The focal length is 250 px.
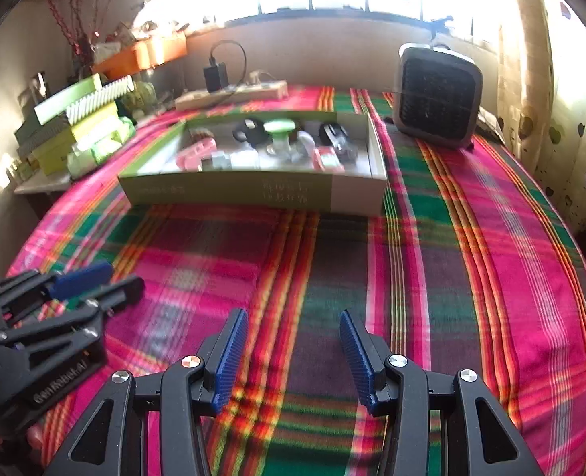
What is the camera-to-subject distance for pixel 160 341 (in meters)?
0.121

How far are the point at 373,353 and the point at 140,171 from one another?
10.44 inches

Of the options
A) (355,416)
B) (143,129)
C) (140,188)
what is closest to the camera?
(355,416)

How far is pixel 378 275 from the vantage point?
0.481 feet

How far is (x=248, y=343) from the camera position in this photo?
12.1 cm

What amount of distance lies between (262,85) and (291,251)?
0.431 metres

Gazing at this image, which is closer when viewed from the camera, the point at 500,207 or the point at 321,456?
the point at 321,456

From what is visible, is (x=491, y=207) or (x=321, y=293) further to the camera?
(x=491, y=207)

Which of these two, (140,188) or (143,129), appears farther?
(143,129)

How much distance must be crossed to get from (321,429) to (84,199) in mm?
377

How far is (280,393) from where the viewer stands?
10.2cm

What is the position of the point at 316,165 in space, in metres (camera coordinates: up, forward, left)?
(0.066, 0.218, -0.021)

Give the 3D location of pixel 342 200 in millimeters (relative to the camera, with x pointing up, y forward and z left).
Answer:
(27, 174, -36)

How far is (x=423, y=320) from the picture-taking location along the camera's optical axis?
4.81 inches

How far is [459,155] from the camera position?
0.261 meters

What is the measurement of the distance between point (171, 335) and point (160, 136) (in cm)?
36.9

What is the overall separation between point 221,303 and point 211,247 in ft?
0.157

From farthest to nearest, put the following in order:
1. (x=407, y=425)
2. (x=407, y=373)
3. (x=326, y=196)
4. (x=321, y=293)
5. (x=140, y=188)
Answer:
1. (x=140, y=188)
2. (x=326, y=196)
3. (x=321, y=293)
4. (x=407, y=373)
5. (x=407, y=425)

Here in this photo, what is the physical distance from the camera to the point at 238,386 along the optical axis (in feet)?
0.343

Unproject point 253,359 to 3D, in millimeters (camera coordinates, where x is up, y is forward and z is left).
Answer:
(-62, 115, 21)

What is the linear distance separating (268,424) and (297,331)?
5.2 centimetres

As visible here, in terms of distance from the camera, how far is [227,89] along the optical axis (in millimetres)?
457

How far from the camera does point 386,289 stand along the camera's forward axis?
13.9 centimetres
